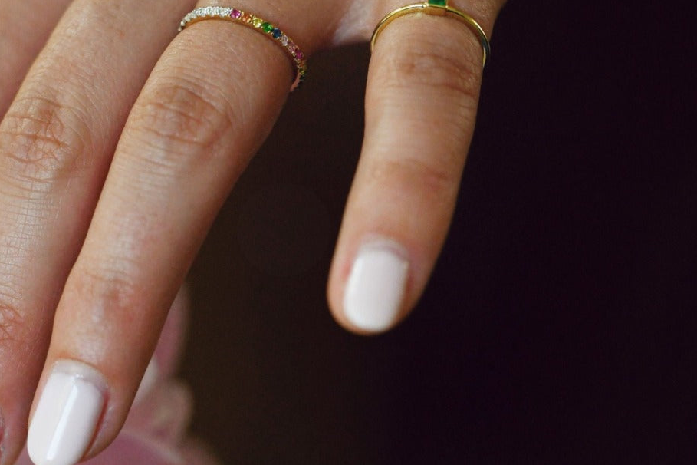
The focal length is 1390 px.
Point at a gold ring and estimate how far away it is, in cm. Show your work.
Position in the image: (435, 8)
Endpoints: (385, 14), (481, 27)
Size in pixels = √((481 - 385)² + (27 - 14)²) = 97 px
True size ≈ 1.5 cm
Depth = focal length · true size / size in pixels = 1390 · 1.5 / 97 = 21.5 cm
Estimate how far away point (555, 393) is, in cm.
30.3
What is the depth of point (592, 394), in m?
0.29
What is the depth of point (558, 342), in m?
0.30
